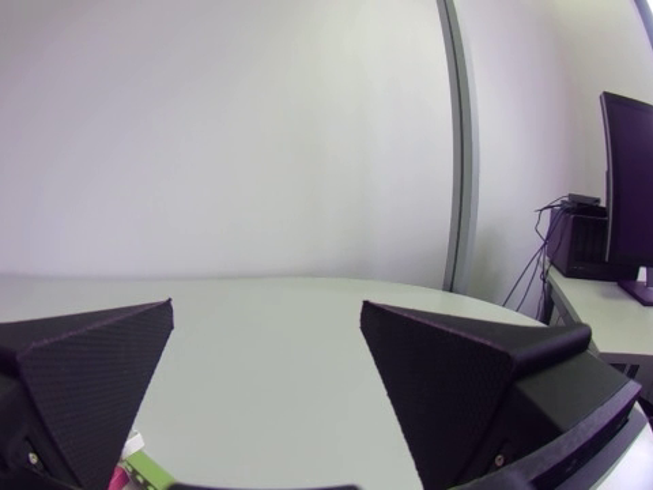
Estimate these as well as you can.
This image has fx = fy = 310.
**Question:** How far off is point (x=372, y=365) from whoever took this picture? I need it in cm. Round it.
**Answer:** The camera is 42 centimeters from point (x=372, y=365).

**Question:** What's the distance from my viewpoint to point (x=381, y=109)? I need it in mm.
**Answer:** I'd say 813 millimeters.

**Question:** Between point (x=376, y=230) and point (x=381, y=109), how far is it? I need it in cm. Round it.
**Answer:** 35 centimeters

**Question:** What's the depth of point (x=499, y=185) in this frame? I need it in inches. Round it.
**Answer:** I'd estimate 40 inches.

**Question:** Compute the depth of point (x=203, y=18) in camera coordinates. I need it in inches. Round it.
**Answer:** It's 24 inches away.

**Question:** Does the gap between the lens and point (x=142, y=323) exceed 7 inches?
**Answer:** Nope

